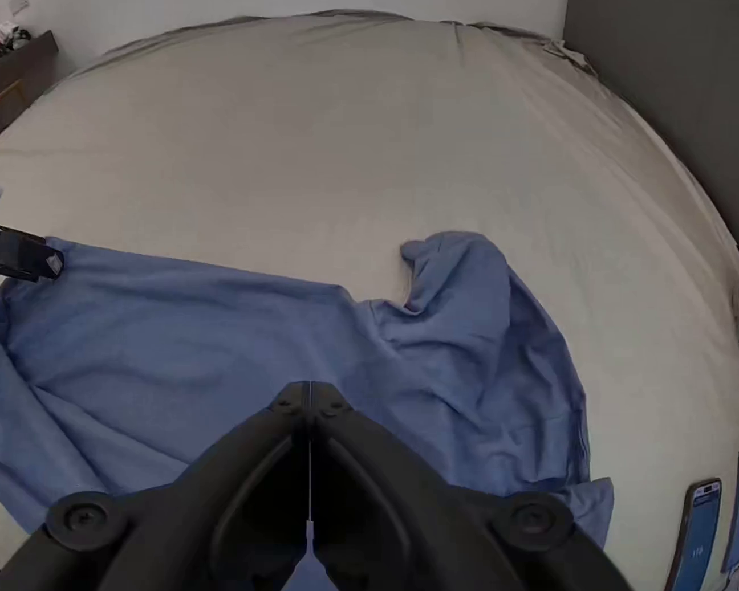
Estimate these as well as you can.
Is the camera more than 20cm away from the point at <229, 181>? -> Yes.
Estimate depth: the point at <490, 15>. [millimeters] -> 833
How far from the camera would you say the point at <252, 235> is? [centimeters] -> 30
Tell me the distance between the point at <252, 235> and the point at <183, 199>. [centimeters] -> 12
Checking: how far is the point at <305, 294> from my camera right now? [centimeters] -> 27
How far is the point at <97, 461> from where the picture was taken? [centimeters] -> 17
